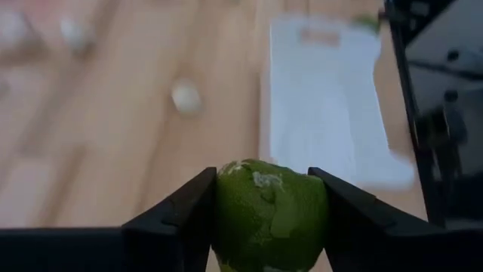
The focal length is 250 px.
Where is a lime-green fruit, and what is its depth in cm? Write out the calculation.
Position in the image: (272, 205)
Endpoints: (216, 213), (327, 220)
Apparent size = √((327 − 216)² + (220 − 213)²) = 111 px
Real size ≈ 3.8 cm
Distance from the camera = focal length × real size / apparent size = 250 × 3.8 / 111 = 8.6 cm
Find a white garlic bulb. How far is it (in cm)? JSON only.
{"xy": [185, 94], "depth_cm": 30.1}
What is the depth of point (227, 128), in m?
0.302
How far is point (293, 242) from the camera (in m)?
0.076
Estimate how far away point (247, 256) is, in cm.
7.6
